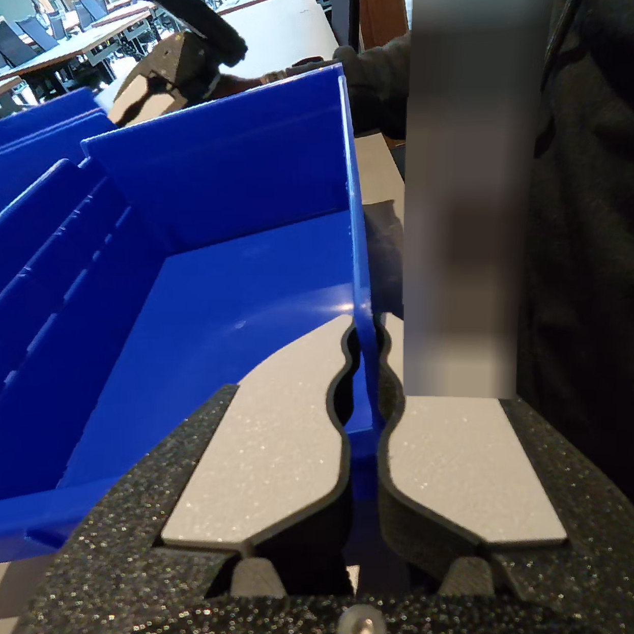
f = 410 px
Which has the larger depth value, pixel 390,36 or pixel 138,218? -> pixel 390,36
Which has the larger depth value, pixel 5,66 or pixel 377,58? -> pixel 5,66
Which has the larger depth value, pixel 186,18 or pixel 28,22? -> pixel 28,22
